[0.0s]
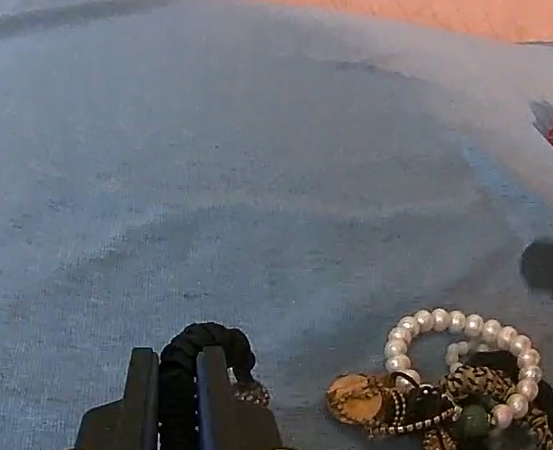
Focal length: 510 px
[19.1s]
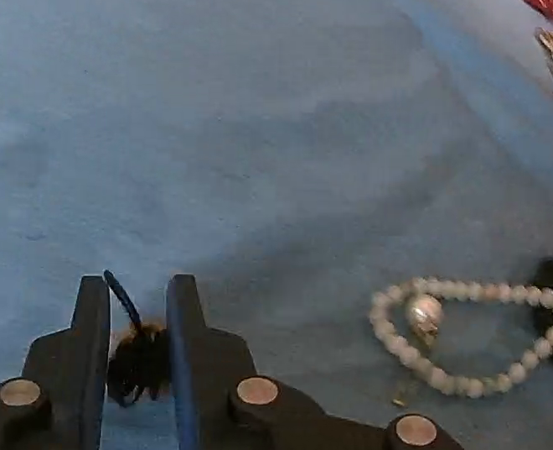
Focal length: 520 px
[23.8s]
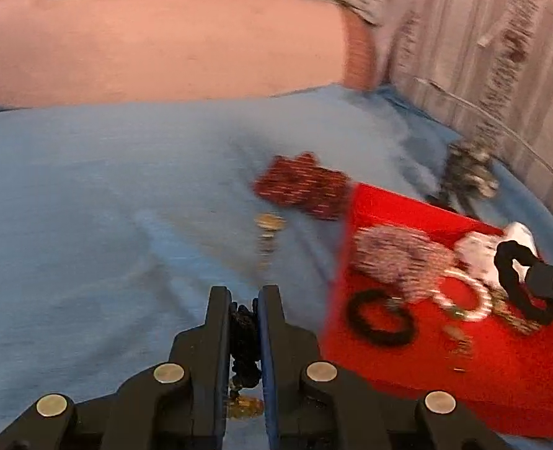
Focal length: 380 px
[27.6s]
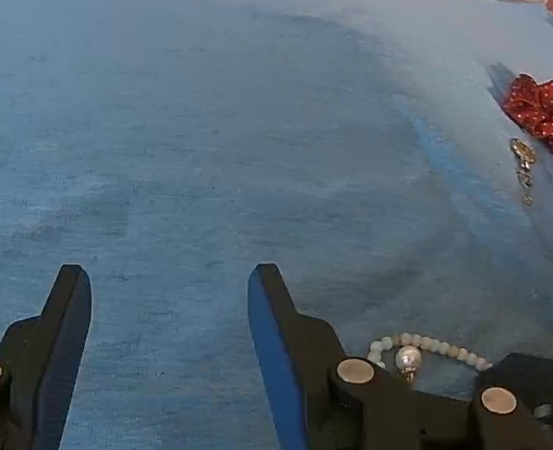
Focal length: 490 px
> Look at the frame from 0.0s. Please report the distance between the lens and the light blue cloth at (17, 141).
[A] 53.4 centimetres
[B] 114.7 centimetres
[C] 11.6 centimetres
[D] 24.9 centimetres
D
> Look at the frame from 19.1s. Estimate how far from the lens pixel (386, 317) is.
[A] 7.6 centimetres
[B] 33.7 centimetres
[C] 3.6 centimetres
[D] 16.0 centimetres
D
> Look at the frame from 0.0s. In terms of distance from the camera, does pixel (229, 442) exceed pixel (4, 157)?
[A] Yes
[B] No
B
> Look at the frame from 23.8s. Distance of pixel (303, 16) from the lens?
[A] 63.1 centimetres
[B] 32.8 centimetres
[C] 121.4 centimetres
A
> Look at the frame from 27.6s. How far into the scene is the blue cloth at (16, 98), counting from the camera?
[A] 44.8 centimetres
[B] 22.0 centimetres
B
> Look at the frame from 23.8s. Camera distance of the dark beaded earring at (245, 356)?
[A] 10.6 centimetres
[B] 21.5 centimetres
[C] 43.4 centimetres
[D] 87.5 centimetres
A
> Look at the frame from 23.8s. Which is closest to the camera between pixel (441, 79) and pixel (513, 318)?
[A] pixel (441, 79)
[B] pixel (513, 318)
B
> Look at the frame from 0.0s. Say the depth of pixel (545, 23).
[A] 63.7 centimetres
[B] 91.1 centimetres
A
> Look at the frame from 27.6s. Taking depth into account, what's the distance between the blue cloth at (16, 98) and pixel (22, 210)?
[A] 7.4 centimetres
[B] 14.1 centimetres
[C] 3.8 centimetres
A
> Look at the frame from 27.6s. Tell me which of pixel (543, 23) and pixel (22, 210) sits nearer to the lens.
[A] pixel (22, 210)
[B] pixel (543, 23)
A
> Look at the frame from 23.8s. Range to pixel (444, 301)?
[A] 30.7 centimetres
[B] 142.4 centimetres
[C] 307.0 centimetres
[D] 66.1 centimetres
A
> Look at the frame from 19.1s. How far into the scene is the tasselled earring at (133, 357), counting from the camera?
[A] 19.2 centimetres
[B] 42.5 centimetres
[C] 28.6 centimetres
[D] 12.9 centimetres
D
